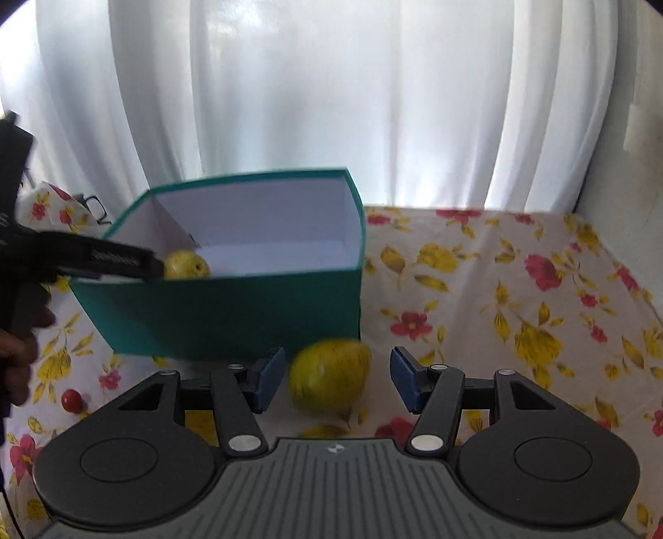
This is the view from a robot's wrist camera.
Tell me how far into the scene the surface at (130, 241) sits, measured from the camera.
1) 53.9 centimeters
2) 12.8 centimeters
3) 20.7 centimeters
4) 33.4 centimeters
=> 4) 33.4 centimeters
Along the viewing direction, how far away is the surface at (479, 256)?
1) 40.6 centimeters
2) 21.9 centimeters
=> 1) 40.6 centimeters
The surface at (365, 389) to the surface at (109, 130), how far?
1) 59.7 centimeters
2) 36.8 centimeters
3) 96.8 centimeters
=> 1) 59.7 centimeters
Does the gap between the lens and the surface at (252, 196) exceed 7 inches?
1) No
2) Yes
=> 2) Yes
